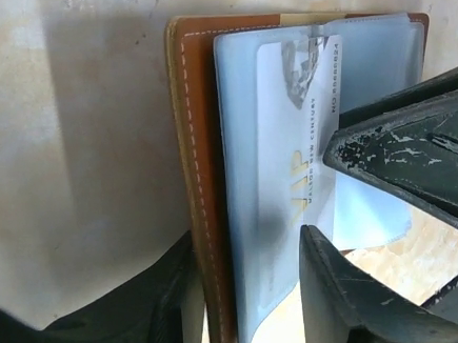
**Question:** If the hand keeps moving straight where it points, how far until the fingertips are level with the wallet at (x=193, y=31), in m?
**Answer:** Around 0.010 m to go.

**Question:** tool tip to the white credit card at (x=298, y=64), distance please
(in m)
**Answer:** Distance is 0.057 m.

**Question:** What lateral correction lines the TCP up with the wallet at (x=193, y=31), in m?
**Answer:** For the wallet at (x=193, y=31): 0.013 m left.

